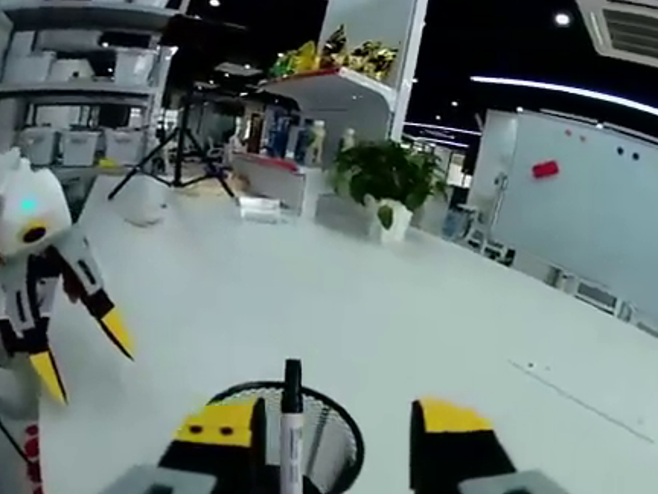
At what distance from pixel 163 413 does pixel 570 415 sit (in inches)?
18.38

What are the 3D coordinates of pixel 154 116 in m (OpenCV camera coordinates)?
(-1.181, -0.872, 1.801)

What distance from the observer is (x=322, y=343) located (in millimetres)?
398

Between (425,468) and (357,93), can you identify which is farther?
(357,93)

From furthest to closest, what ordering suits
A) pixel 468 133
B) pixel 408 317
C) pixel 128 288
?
pixel 468 133, pixel 408 317, pixel 128 288

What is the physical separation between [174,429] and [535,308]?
0.734m

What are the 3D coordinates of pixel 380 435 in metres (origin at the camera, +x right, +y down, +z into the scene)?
(0.046, 0.176, 0.260)

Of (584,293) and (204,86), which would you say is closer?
(584,293)

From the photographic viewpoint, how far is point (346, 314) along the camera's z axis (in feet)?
1.594

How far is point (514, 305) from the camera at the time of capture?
63.0 cm

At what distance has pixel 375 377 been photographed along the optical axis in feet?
1.136

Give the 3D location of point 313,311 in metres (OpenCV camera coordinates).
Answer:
(-0.024, 0.097, 0.476)

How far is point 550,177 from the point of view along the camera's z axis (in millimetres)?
1018

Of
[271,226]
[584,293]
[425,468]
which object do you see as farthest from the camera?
[584,293]

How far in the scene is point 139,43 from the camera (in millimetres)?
2042

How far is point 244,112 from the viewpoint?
606.2 centimetres

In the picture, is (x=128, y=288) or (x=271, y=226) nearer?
(x=128, y=288)

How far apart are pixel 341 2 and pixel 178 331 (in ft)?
5.777

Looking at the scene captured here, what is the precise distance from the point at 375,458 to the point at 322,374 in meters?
0.123

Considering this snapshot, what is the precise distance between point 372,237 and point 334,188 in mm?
200

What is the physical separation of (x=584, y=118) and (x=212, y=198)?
16.108 feet

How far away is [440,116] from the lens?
16.879 ft

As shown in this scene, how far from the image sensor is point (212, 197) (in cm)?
113.3
